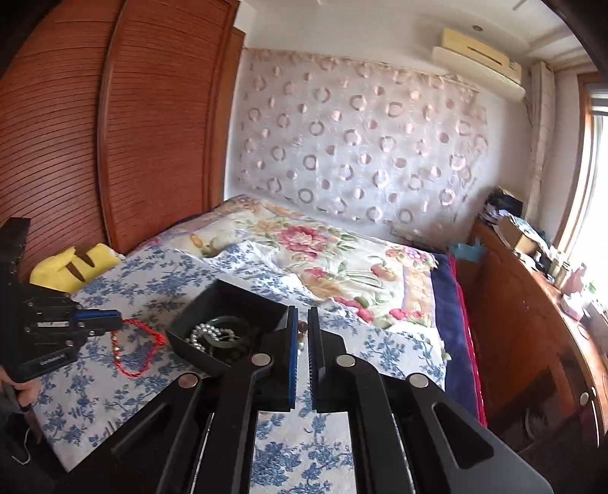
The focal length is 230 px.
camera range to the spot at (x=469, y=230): 70 in
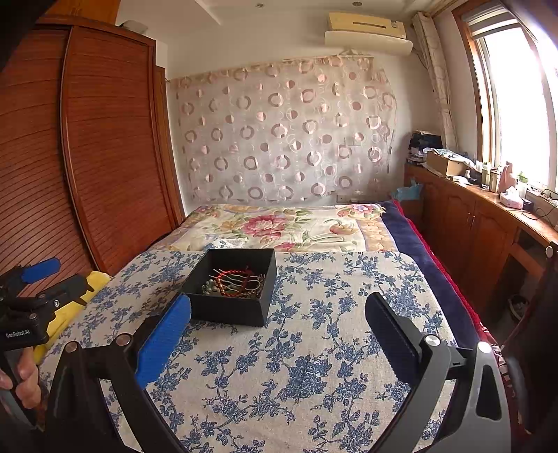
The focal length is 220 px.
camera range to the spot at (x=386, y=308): 3 in
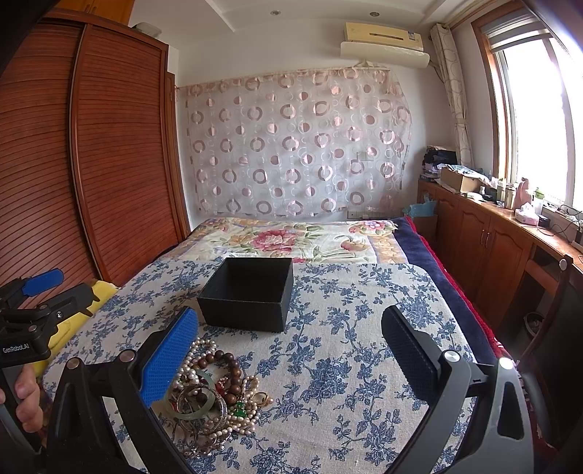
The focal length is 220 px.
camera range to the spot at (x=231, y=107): 74 in
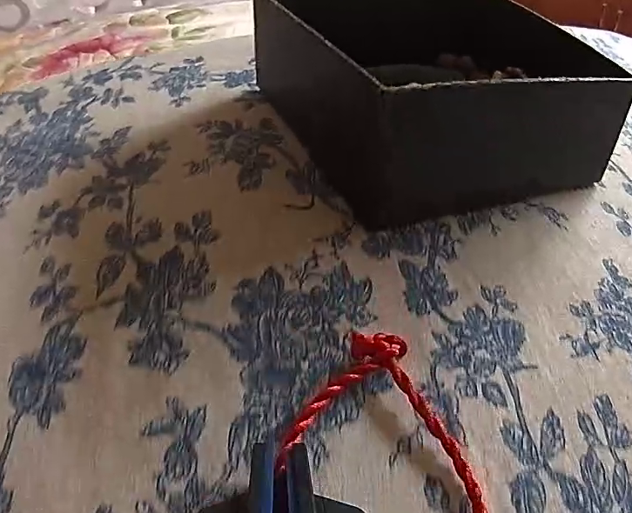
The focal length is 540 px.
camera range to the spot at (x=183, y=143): 9 in
